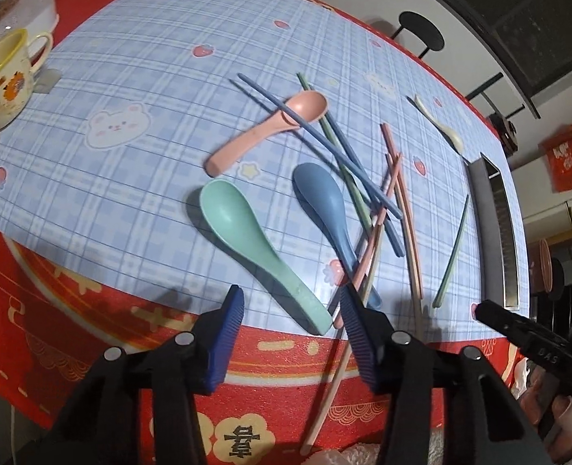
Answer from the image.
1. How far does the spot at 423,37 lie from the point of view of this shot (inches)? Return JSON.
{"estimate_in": 28.9}
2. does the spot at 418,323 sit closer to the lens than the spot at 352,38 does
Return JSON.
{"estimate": true}
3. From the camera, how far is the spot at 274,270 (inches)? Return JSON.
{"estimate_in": 7.0}
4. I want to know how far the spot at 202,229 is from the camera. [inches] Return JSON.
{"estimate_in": 7.2}
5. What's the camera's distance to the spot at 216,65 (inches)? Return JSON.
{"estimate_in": 9.0}
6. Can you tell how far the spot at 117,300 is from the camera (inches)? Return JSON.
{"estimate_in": 5.8}
